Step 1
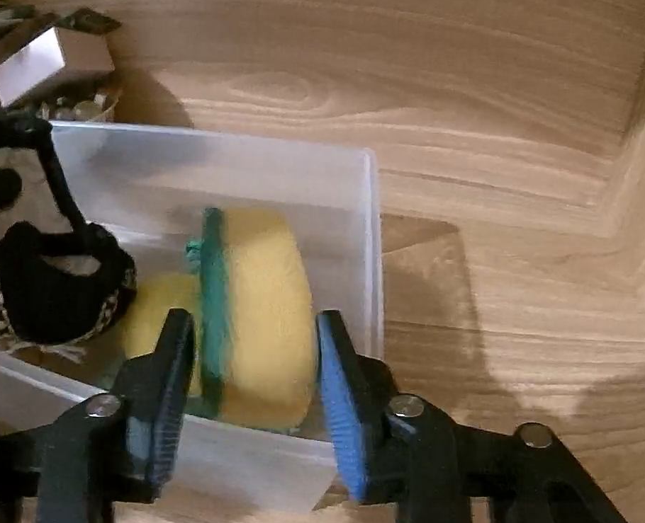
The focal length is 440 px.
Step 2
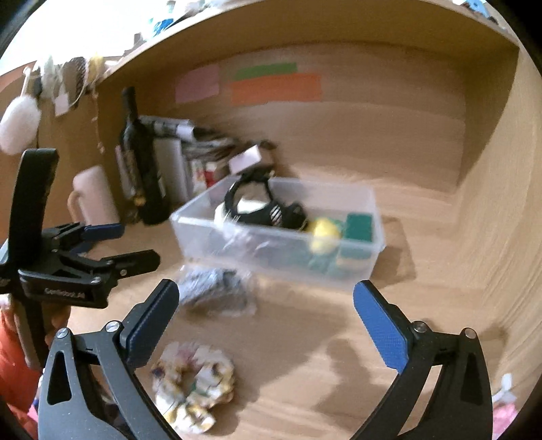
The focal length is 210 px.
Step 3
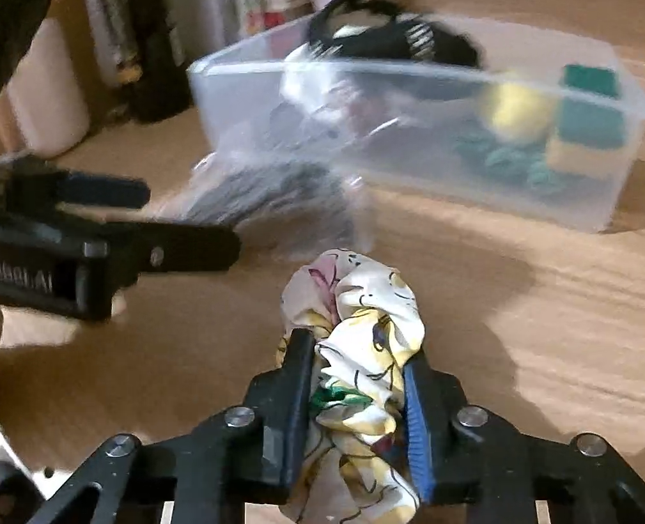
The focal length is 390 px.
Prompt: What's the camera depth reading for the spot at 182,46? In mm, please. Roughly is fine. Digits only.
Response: 361

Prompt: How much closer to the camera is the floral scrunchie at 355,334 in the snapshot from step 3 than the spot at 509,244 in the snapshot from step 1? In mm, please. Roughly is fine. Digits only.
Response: 191

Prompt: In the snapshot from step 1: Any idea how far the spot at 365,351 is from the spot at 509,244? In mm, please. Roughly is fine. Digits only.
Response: 212

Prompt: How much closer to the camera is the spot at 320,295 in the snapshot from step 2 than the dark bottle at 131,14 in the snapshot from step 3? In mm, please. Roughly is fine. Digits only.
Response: 66

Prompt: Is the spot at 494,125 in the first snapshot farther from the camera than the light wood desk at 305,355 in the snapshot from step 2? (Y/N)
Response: Y

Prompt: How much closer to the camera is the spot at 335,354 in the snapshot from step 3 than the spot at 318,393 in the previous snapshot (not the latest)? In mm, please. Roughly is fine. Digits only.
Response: 24

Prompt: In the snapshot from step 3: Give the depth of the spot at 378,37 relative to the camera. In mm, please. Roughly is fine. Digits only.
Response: 170

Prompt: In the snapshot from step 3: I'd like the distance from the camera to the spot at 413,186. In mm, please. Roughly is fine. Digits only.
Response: 216

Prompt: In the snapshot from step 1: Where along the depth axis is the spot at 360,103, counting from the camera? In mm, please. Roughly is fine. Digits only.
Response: 319

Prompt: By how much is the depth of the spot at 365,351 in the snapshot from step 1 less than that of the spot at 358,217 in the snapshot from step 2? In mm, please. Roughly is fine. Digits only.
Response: 108

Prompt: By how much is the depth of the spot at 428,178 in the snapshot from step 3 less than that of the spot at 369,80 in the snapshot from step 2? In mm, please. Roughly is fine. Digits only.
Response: 89

